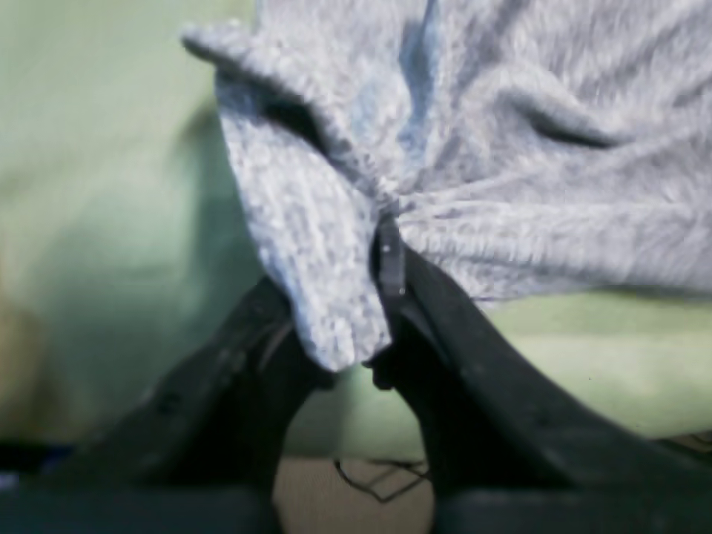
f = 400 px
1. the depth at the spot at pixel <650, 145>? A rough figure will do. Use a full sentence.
The camera sees the spot at pixel <650, 145> at a depth of 7 inches.
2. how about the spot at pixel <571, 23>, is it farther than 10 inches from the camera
No
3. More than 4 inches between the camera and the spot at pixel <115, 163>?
Yes
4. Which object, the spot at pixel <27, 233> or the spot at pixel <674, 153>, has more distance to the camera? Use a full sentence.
Between the spot at pixel <27, 233> and the spot at pixel <674, 153>, the object deeper in the scene is the spot at pixel <674, 153>.
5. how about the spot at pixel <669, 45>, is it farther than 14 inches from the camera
No
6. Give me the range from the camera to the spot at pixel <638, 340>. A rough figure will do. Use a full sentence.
The range from the camera to the spot at pixel <638, 340> is 7 inches.
